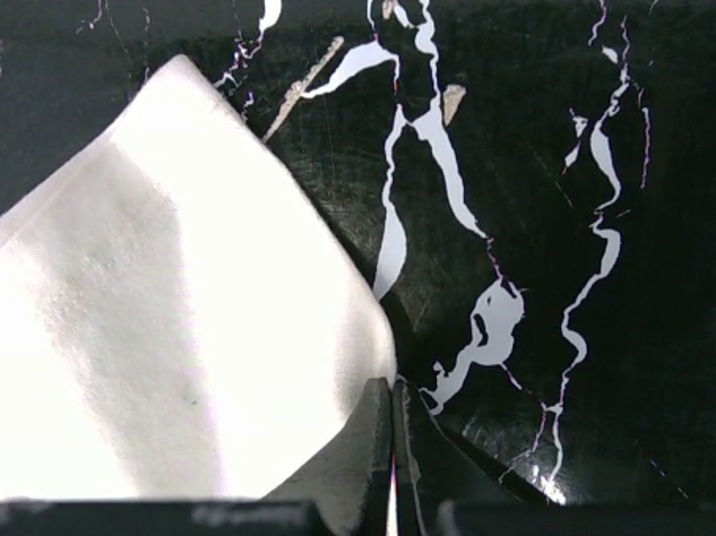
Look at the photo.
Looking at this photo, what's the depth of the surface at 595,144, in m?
0.123

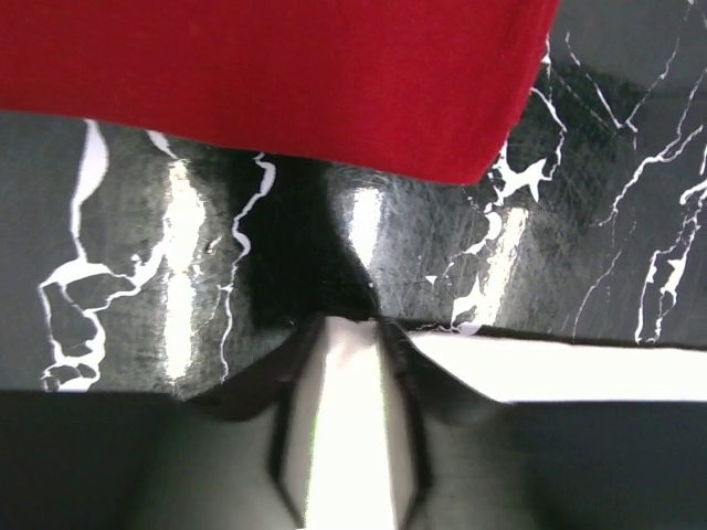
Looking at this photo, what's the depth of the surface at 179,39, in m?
0.099

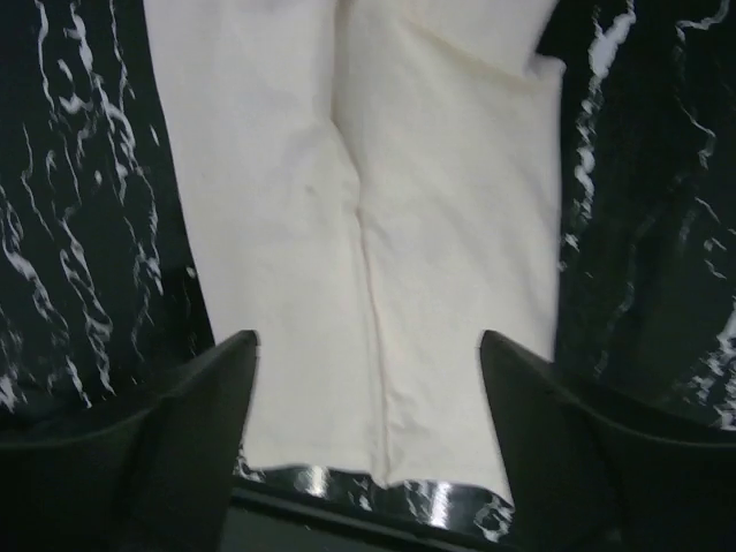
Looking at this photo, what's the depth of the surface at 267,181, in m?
0.285

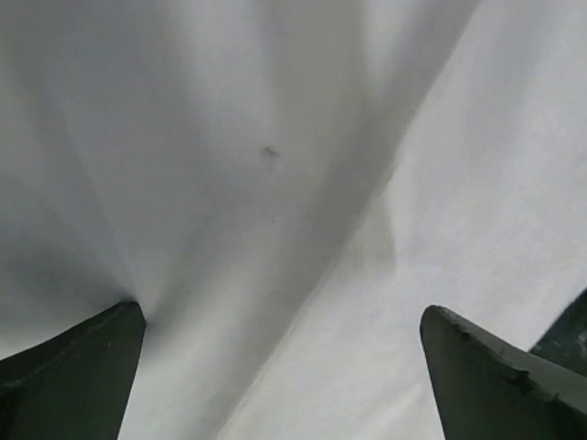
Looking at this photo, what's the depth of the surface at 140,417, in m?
0.171

